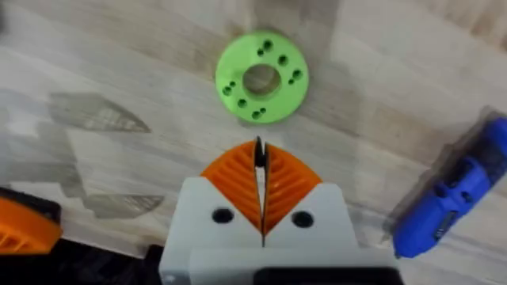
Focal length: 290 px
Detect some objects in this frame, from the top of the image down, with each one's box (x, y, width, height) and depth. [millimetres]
green ring disc: [215, 31, 94, 93]; 258 mm
blue glue gun: [393, 118, 114, 140]; 330 mm

